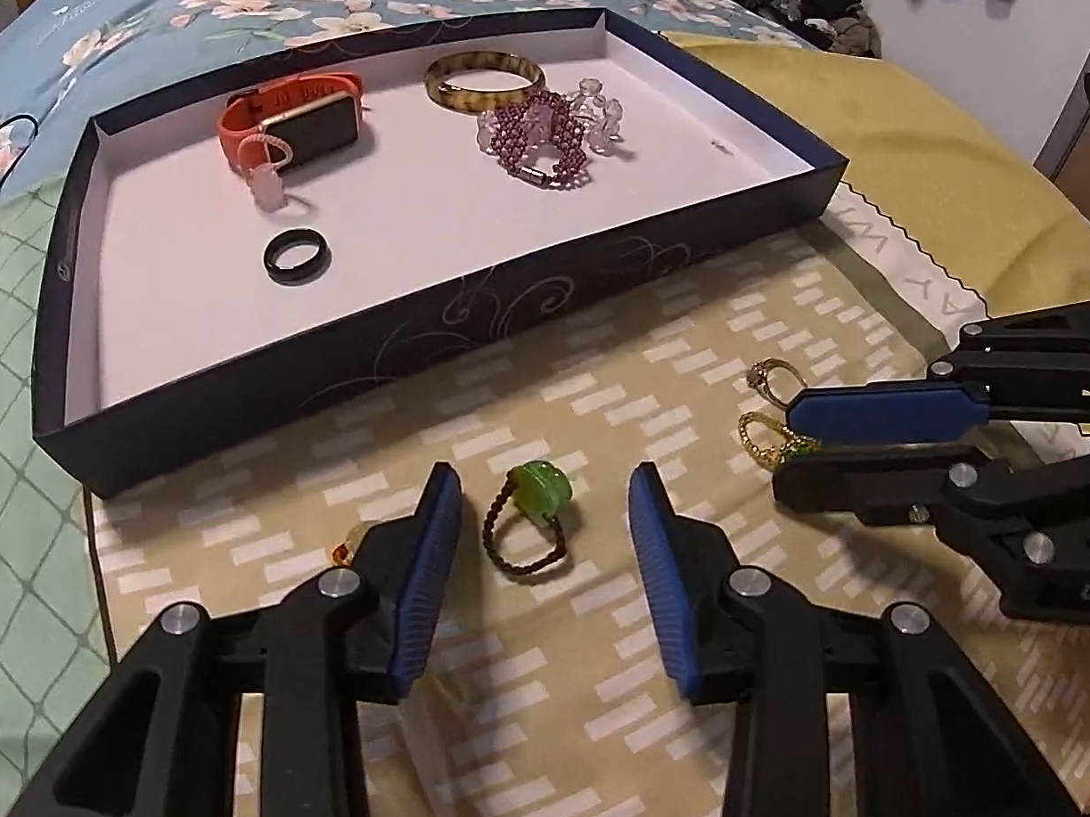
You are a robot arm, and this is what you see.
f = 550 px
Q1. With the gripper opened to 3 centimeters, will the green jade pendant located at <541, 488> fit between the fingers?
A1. Yep

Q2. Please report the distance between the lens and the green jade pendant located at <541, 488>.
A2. 12.3 centimeters

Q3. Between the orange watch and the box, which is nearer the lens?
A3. The box

